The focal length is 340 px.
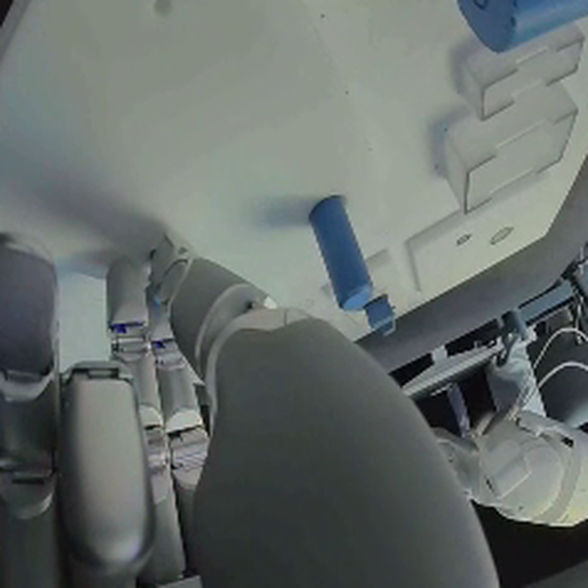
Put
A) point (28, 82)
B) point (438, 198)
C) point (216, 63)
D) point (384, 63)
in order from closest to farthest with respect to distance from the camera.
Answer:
point (28, 82) → point (216, 63) → point (384, 63) → point (438, 198)

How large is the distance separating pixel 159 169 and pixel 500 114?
140 mm

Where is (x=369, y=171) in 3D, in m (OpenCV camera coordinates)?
(0.036, -0.047, 0.156)

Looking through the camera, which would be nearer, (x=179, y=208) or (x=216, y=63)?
(x=216, y=63)

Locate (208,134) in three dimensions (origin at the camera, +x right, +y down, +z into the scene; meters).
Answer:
(-0.028, -0.045, 0.109)

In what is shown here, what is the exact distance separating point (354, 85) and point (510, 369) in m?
1.65

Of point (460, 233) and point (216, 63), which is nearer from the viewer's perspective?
point (216, 63)

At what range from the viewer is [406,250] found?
0.24 meters

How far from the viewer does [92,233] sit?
0.386ft

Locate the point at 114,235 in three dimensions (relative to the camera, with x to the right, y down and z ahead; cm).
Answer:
(-7.3, -2.2, 12.4)

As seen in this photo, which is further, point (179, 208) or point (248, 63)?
point (179, 208)

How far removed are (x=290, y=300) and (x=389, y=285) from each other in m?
0.09

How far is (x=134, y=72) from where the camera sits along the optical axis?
0.08 meters

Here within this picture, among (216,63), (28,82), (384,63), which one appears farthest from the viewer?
(384,63)

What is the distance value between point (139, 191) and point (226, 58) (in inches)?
2.02

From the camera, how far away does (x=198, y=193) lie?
0.13 meters

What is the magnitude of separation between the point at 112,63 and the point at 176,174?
44 millimetres

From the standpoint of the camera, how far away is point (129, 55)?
0.08 m

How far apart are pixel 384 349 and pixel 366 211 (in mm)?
356

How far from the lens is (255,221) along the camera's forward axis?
6.15 inches

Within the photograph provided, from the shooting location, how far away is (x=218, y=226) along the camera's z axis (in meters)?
0.15

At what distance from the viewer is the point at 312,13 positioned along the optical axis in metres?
0.09

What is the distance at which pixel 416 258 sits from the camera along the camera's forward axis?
24.6 cm
